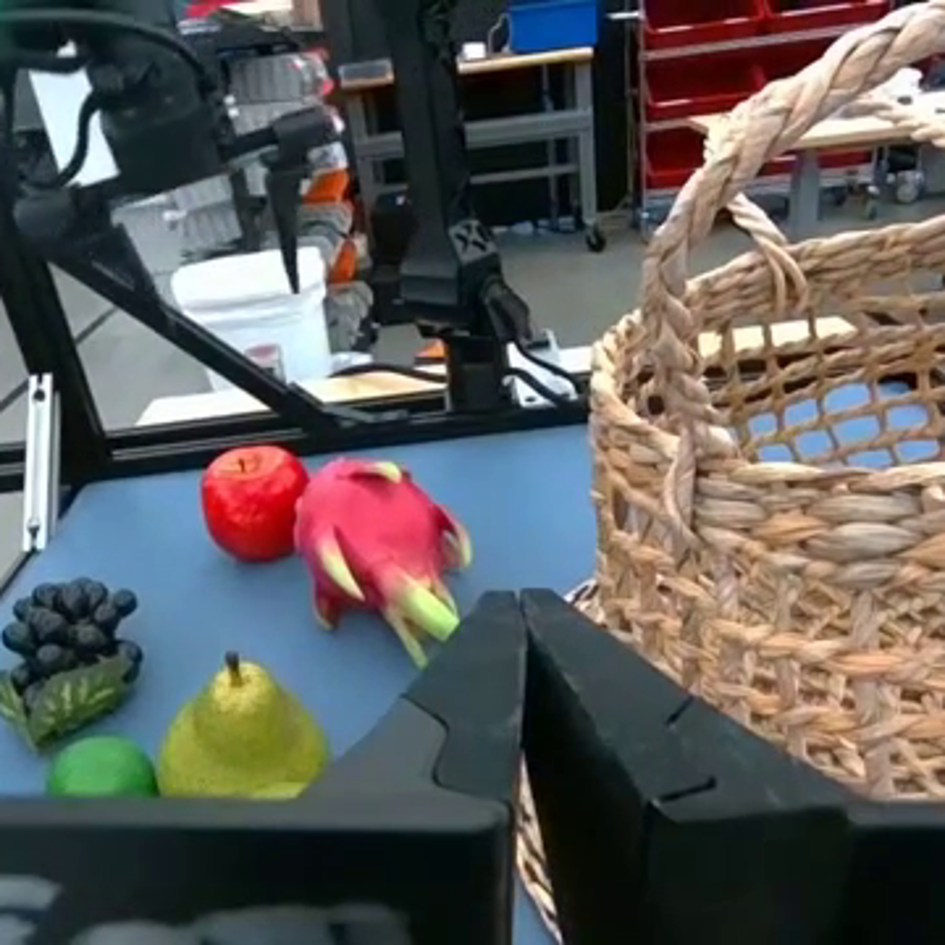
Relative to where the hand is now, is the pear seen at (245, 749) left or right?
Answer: left
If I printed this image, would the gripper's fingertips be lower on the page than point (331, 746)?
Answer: no
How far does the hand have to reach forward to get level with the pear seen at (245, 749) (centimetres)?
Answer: 19.6
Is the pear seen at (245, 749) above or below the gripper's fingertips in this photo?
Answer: below
